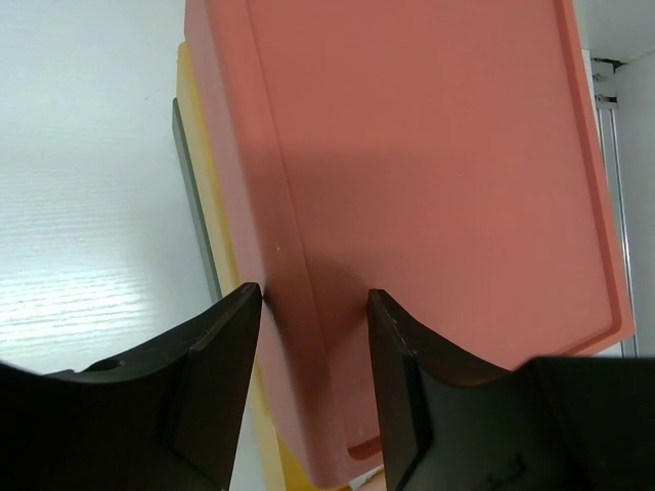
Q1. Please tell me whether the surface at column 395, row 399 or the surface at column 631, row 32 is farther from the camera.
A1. Of the surface at column 395, row 399 and the surface at column 631, row 32, the one with the larger depth is the surface at column 631, row 32.

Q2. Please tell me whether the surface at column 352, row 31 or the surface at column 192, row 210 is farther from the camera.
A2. Of the surface at column 352, row 31 and the surface at column 192, row 210, the one with the larger depth is the surface at column 192, row 210.

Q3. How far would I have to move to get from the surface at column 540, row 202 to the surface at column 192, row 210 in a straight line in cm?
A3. The 3D distance between the surface at column 540, row 202 and the surface at column 192, row 210 comes to 25.9 centimeters.

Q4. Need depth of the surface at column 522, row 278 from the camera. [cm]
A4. The range from the camera to the surface at column 522, row 278 is 17.8 centimeters.

